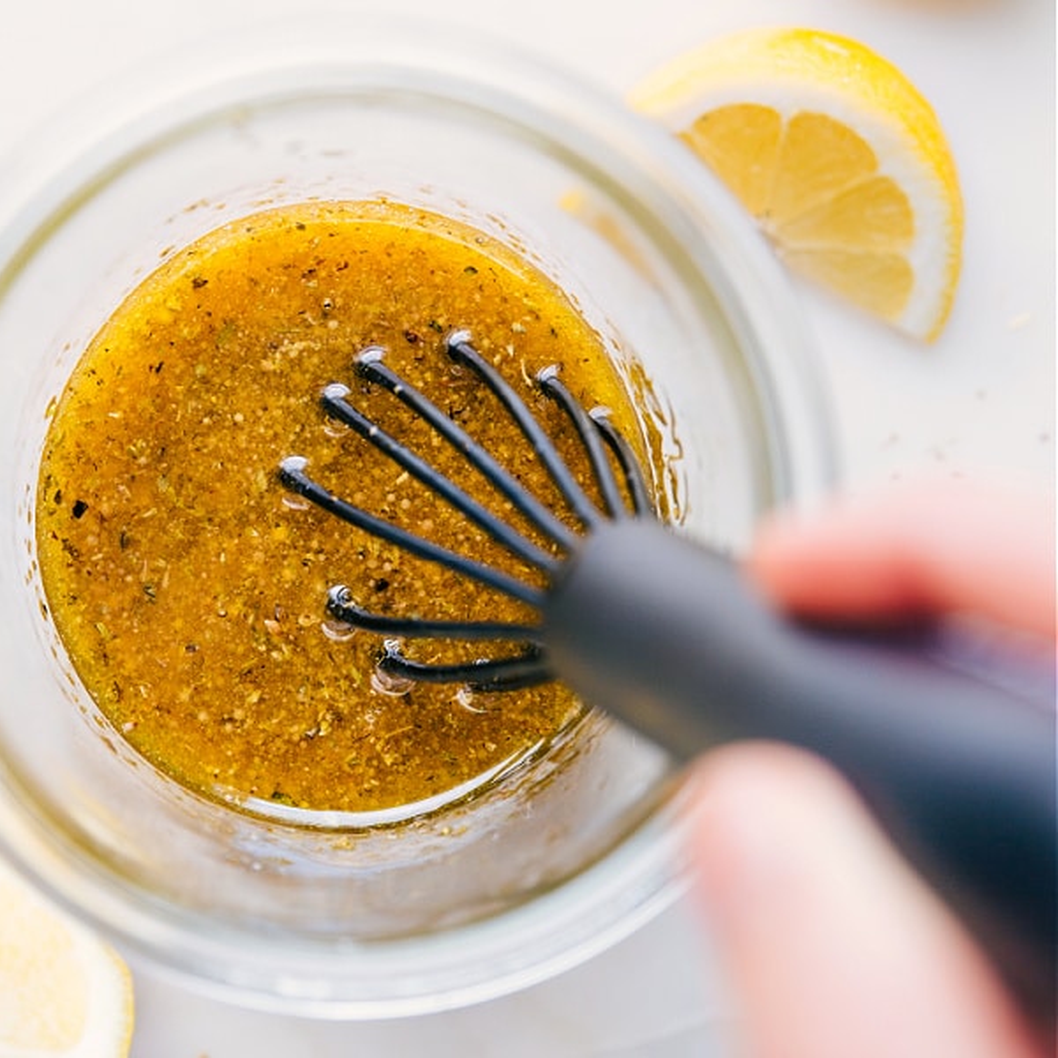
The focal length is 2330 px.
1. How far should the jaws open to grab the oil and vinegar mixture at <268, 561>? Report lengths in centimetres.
About 6.8 centimetres.
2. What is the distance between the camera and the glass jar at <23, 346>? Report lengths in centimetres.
About 24.7 centimetres.
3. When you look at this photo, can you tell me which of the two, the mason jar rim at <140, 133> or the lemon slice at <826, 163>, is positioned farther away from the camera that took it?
The lemon slice.
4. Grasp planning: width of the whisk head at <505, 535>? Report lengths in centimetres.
About 3.8 centimetres.
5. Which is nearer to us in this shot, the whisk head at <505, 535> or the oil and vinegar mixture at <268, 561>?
The whisk head.
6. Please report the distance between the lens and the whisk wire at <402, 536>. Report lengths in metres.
About 0.235 metres.
